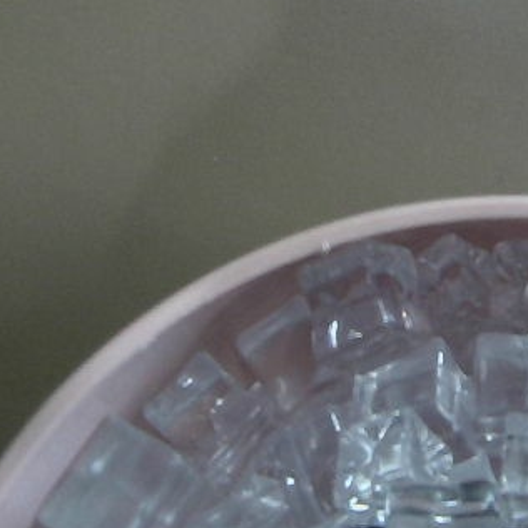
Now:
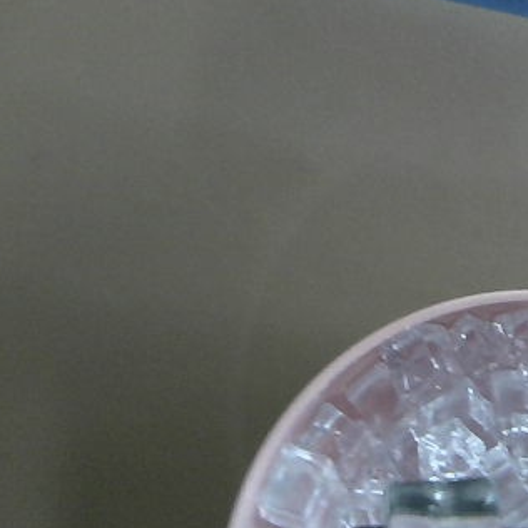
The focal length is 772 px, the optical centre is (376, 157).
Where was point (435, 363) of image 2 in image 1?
[385, 310]
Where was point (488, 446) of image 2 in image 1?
[458, 458]
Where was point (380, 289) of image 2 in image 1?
[321, 183]
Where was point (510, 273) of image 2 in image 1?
[526, 180]
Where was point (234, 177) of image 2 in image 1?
out of view
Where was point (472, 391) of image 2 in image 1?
[442, 360]
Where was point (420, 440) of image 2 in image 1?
[344, 434]
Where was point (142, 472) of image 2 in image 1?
out of view
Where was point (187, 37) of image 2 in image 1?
out of view
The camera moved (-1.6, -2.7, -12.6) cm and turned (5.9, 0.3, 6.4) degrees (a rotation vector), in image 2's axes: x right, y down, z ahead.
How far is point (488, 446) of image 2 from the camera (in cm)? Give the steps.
In image 1: (458, 458)
Lens distortion: small
Without the rotation = (458, 458) rotated by (-5.9, -0.3, -6.4) degrees = (497, 542)
Disparity in y = 542 - 446 = 96 px
Pixels from centre = 542 - 157 = 385 px
Depth = (focal length * move down - pixels from centre * move ahead) / disparity = (772 * (-2.7) - 385 * (-12.6)) / 96 = (-2084.4 - (-4851)) / 96 = 2766.6 / 96 = 28.8 cm
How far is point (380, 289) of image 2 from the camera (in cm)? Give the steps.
In image 1: (321, 183)
Lens distortion: small
Without the rotation = (321, 183) rotated by (-5.9, -0.3, -6.4) degrees = (324, 269)
Disparity in x = 324 - 380 = -56 px
Pixels from centre = 324 - 376 = -52 px
Depth = (focal length * move right - pixels from centre * move ahead) / disparity = (772 * (-1.6) - (-52) * (-12.6)) / (-56) = (-1235.2 - 655.2) / (-56) = -1890.4 / (-56) = 33.8 cm
